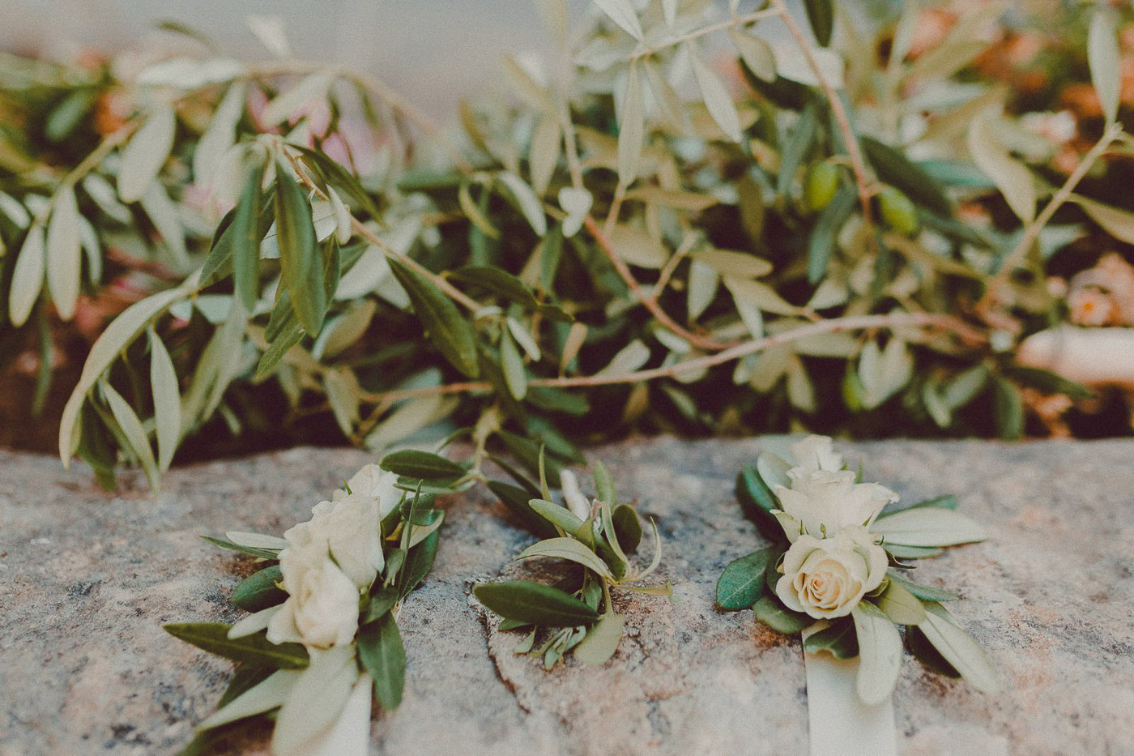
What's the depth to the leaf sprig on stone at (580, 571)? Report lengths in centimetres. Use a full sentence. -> From the viewpoint of this photo, the leaf sprig on stone at (580, 571) is 26.5 centimetres away.
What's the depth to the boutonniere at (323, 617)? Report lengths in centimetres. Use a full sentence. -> From the viewpoint of this photo, the boutonniere at (323, 617) is 22.2 centimetres away.
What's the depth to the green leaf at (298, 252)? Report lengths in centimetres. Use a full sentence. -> From the viewpoint of this photo, the green leaf at (298, 252) is 22.6 centimetres away.
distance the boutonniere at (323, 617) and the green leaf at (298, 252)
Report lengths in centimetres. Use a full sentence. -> The actual distance between the boutonniere at (323, 617) and the green leaf at (298, 252) is close to 10.0 centimetres.
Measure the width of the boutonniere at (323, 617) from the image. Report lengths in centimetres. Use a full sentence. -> The true width of the boutonniere at (323, 617) is 6.5 centimetres.
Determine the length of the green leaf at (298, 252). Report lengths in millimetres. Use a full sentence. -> The estimate for the length of the green leaf at (298, 252) is 47 millimetres.
